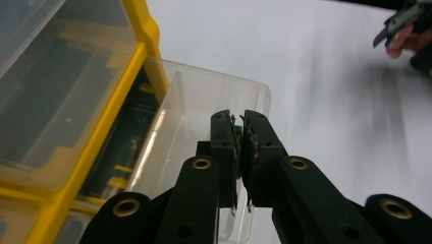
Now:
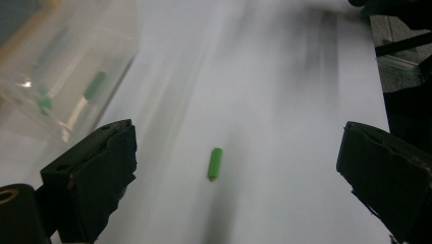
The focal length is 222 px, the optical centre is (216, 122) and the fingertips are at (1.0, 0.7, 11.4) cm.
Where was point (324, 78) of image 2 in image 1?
[393, 142]
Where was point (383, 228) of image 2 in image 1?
out of view
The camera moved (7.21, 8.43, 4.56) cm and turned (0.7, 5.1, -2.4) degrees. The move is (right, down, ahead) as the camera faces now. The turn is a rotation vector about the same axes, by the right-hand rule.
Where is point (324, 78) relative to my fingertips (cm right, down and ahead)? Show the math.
Same point in image 1: (393, 142)
Lens distortion: small
Corrected for the turn = (393, 142) rotated by (-0.7, -5.1, 2.4) degrees = (362, 150)
Disparity in y = 150 − 78 = 72 px
Pixels from centre = 150 − 122 = 28 px
Depth = (focal length × move down − pixels from centre × move ahead) ÷ disparity = (222 × 8.43 − 28 × 4.56) ÷ 72 = (1871.46 − 127.68) ÷ 72 = 1743.78 ÷ 72 = 24.2 cm
Right of the camera = (x − centre x) × depth ÷ focal length = (324 − 216) × 24.2 ÷ 222 = 11.8 cm
Down from the camera = (y − centre y) × depth ÷ focal length = (78 − 122) × 24.2 ÷ 222 = -4.8 cm
From the fingertips = (right, down, depth) − fingertips = (11.8, -4.8, 24.2) − (1.0, 0.7, 11.4) = (10.8, -5.5, 12.8) cm
Would the fingertips close on that exact spot? no
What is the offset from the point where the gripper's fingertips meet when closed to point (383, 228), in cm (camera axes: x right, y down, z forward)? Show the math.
Same point in image 1: out of view, so can't triangulate
Depth by eye ≈ 17.5 cm
Right of the camera ≈ 13.4 cm
Down from the camera ≈ 8.5 cm
From the fingertips = (right, down, depth) − fingertips = (13.4, 8.5, 17.5) − (1.0, 0.7, 11.4) = (12.4, 7.8, 6.1) cm
Would the fingertips close on that exact spot? no
